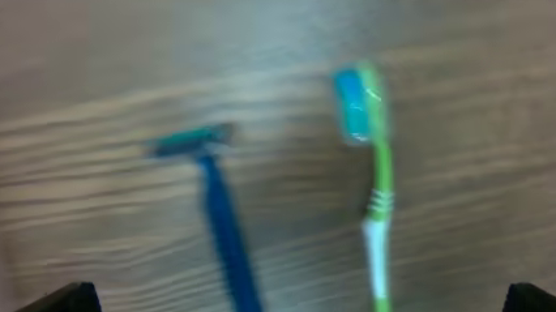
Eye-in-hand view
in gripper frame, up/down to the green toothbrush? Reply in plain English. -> A correction of 1.8 cm up.
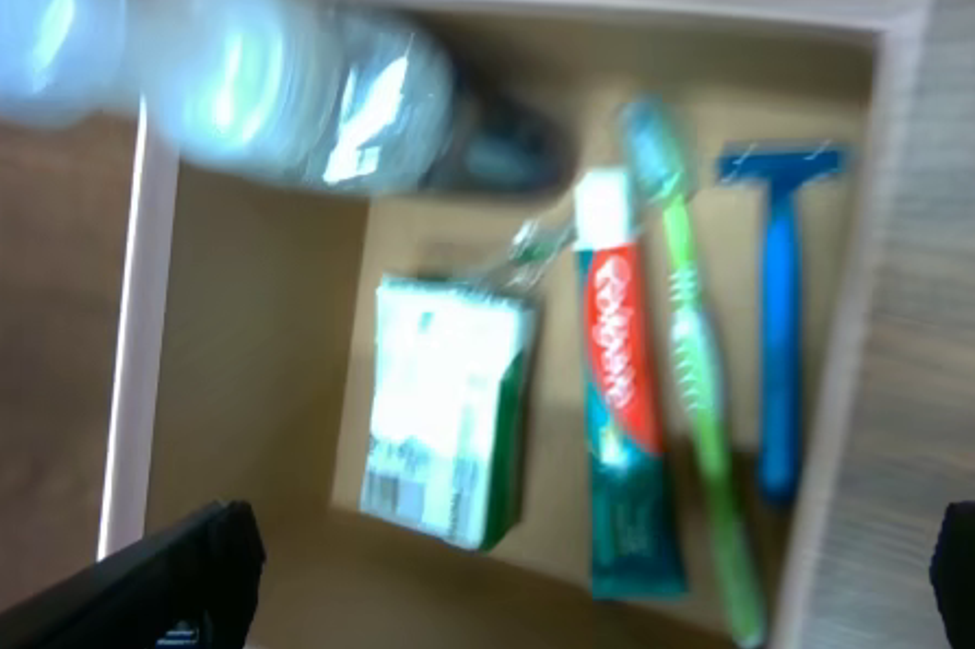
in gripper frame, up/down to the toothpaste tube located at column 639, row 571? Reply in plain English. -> A correction of 12.1 cm down.
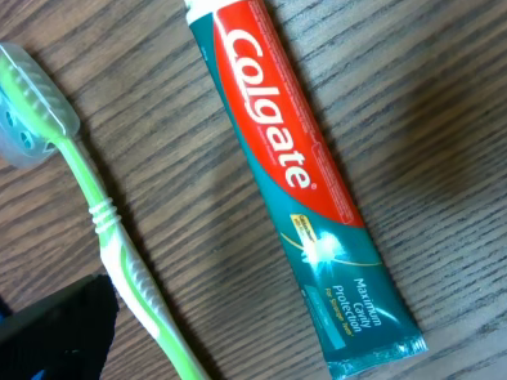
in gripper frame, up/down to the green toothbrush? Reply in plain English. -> A correction of 2.6 cm up.
